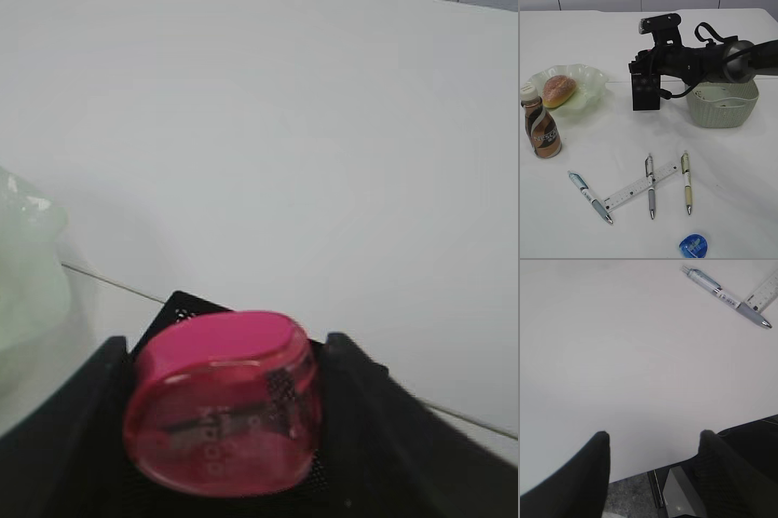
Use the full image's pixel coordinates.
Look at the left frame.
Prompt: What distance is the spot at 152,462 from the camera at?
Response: 4.3 in.

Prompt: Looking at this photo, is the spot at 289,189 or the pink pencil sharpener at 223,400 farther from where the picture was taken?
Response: The spot at 289,189.

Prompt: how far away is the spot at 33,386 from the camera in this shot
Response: 10.7 in.

